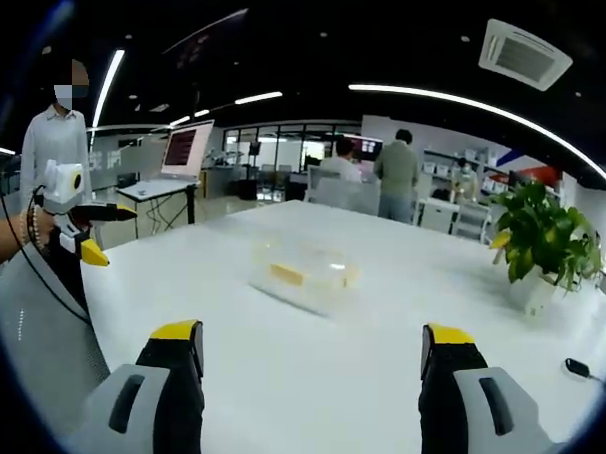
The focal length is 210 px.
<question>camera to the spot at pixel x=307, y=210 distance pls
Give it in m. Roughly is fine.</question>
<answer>About 1.1 meters</answer>
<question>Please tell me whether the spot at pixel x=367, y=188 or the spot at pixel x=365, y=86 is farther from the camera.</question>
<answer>The spot at pixel x=365, y=86</answer>
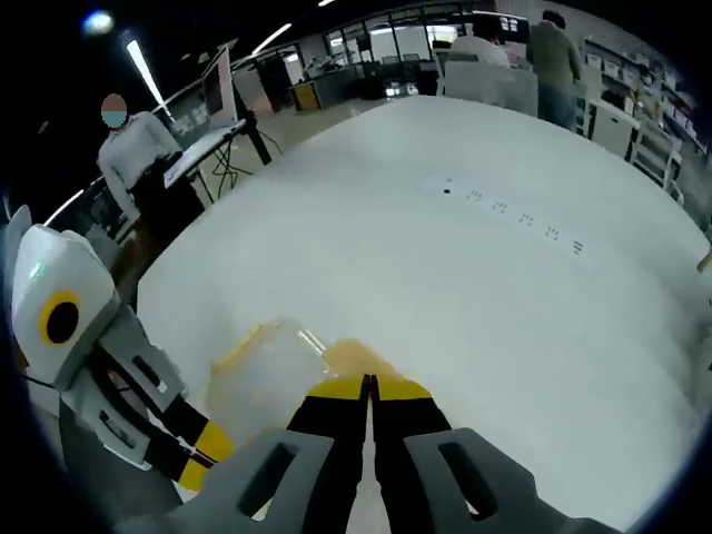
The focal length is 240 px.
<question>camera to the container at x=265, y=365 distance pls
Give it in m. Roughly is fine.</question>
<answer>About 0.2 meters</answer>
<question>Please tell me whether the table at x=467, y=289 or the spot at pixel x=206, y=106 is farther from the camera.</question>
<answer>The spot at pixel x=206, y=106</answer>
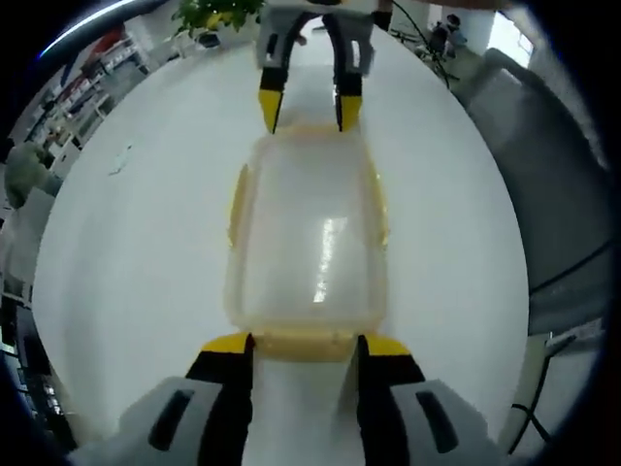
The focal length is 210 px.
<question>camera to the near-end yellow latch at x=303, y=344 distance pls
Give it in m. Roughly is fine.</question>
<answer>About 0.1 meters</answer>
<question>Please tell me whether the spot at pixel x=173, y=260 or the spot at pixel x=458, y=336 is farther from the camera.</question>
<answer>The spot at pixel x=173, y=260</answer>
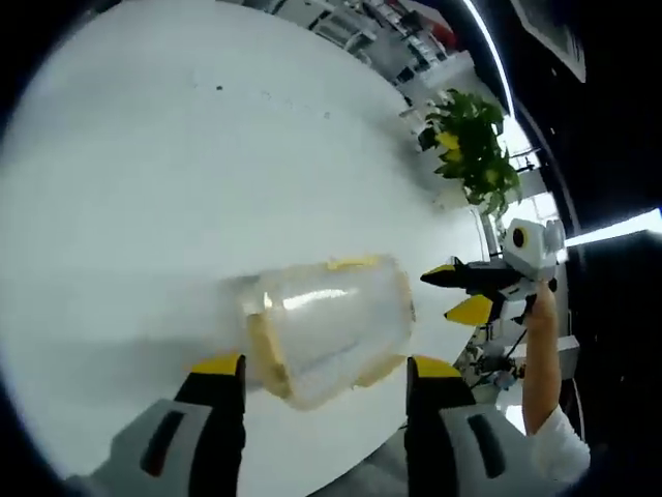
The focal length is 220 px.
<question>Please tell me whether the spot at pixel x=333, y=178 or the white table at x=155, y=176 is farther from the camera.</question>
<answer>The spot at pixel x=333, y=178</answer>
